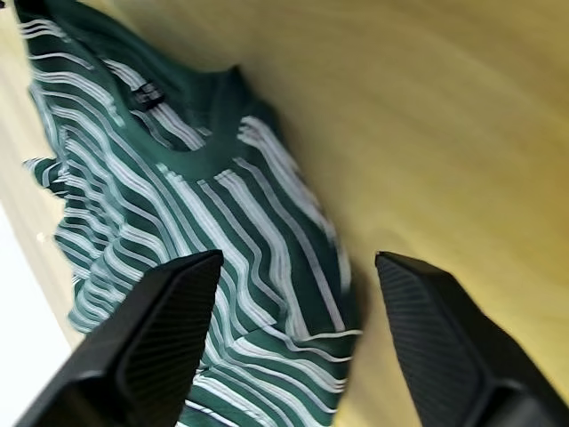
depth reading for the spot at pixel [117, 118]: 18.9 centimetres
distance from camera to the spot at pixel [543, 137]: 7.5 centimetres
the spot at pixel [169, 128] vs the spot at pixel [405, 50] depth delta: 7.1 centimetres
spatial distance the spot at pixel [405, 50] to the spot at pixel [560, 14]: 4.0 centimetres
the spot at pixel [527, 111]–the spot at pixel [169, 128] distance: 16.6 centimetres
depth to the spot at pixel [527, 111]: 7.6 centimetres
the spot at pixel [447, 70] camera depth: 8.5 centimetres
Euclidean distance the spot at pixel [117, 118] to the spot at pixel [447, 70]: 20.1 centimetres
